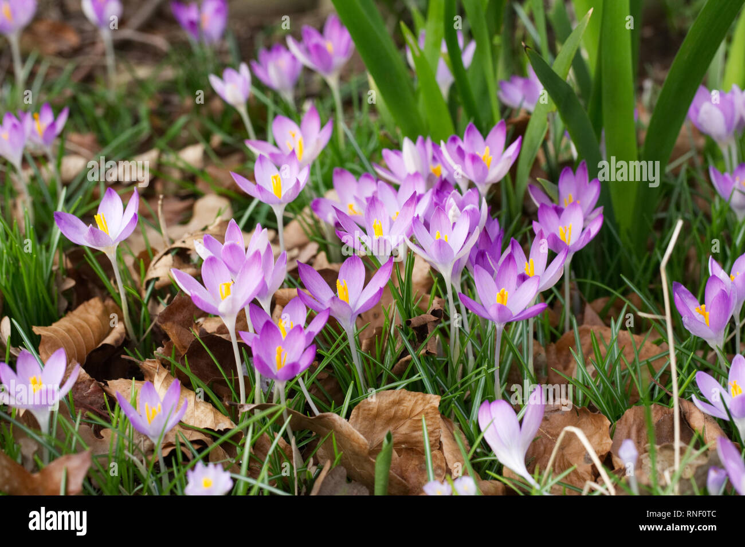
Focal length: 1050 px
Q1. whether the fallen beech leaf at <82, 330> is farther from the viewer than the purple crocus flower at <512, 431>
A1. Yes.

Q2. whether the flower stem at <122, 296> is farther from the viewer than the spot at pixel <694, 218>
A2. No.

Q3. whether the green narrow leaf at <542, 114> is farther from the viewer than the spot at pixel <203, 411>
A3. Yes.

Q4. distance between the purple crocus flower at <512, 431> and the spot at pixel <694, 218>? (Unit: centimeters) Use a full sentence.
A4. The actual distance between the purple crocus flower at <512, 431> and the spot at pixel <694, 218> is close to 33.2 centimeters.

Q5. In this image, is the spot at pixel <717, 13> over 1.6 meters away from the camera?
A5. No.

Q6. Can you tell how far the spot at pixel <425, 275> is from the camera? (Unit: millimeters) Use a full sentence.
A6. The range from the camera to the spot at pixel <425, 275> is 720 millimeters.

